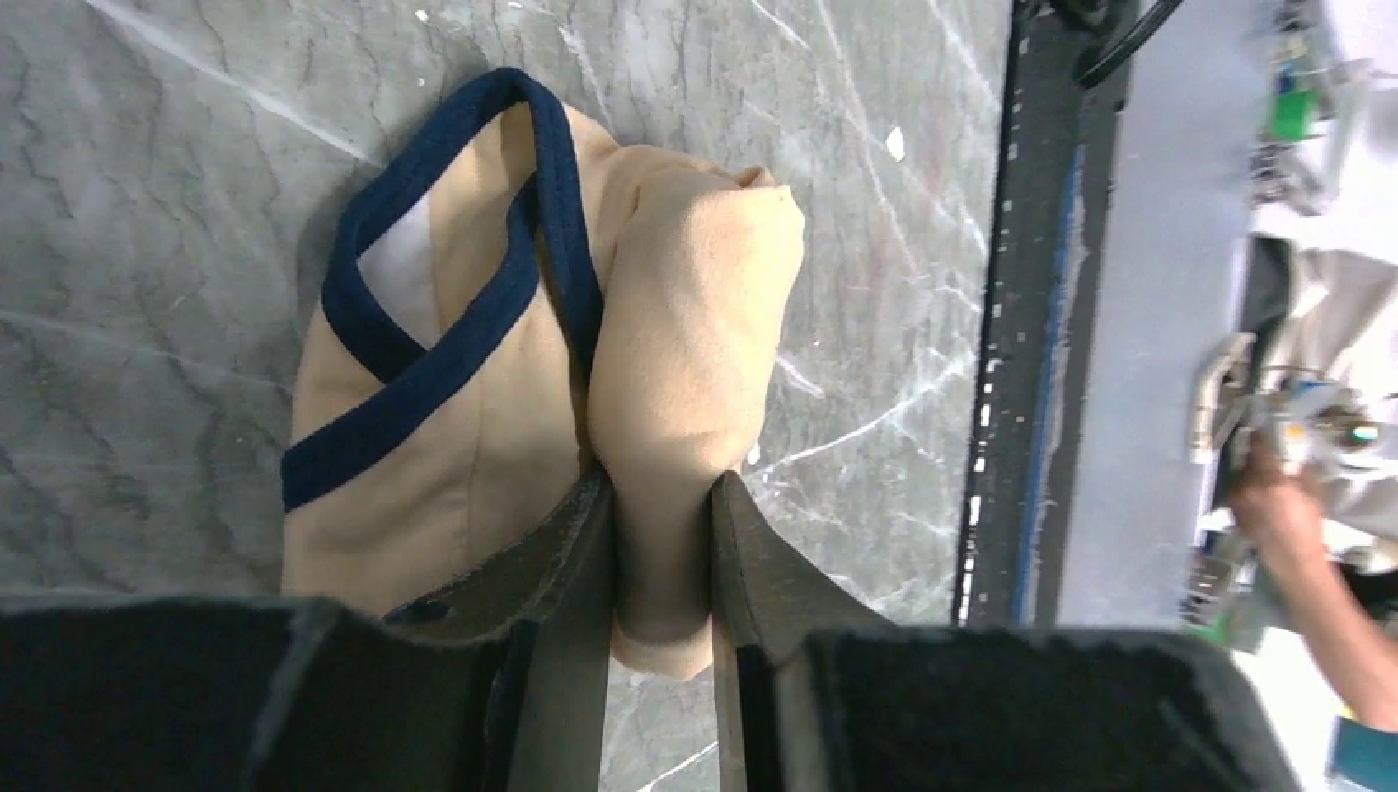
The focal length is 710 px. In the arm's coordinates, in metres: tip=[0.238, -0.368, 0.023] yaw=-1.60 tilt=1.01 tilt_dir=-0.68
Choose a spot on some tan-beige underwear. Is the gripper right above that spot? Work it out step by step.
Tan-beige underwear: pixel (445, 414)
Going straight down, the gripper lands at: (622, 470)
Offset right in the image ≈ -0.048 m
Offset up in the image ≈ 0.021 m
Image right, in the arm's axes = (cos(yaw), sin(yaw)) = (cos(-1.60), sin(-1.60)) = (-0.029, -1.000)
Image up, in the arm's axes = (-sin(yaw), cos(yaw)) = (1.000, -0.029)
Move = offset right × image right + offset up × image up = -0.048 × (-0.029, -1.000) + 0.021 × (1.000, -0.029) = (0.022, 0.047) m
Target = tip + move = (0.238, -0.368) + (0.022, 0.047) = (0.260, -0.321) m
Distance to move = √(0.022² + 0.047²) = 0.052 m
Lined up (within 0.02 m)? 0.052 ≥ 0.02, so no
